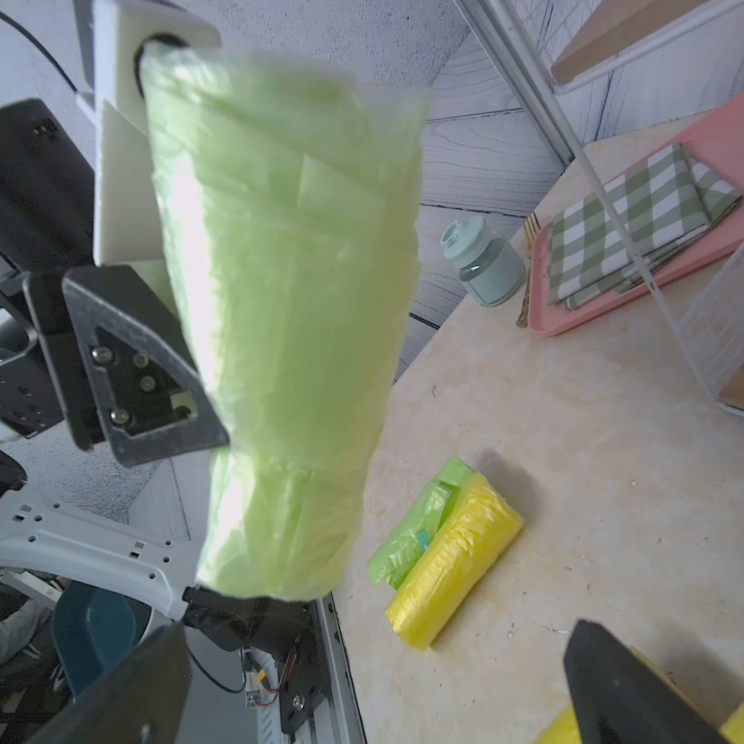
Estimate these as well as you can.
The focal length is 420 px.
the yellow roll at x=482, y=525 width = 1.8 inches
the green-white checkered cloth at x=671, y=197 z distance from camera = 16.3 inches
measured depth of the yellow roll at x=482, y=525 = 13.3 inches
